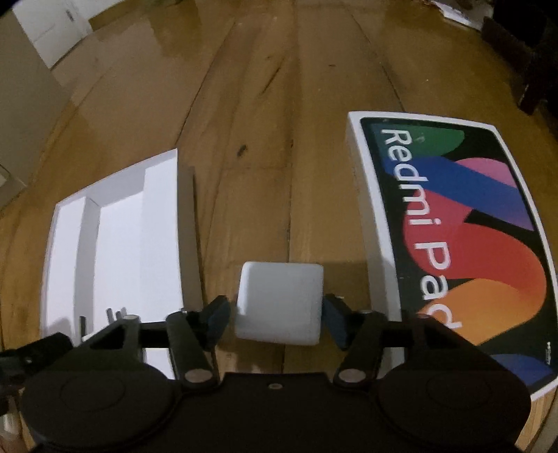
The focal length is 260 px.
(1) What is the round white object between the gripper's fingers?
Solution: It's square with rounded corners, not round.
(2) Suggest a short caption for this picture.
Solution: Gripper reaching for an item among boxes
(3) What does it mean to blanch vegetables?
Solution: Boil them briefly, then cool them in ice water.
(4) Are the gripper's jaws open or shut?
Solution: The gripper is open, with a gap between its fingers.
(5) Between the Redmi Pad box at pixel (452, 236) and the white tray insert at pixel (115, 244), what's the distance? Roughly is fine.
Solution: ~280 mm
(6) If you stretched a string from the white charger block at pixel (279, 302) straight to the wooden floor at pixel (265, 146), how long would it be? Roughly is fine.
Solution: ~172 mm
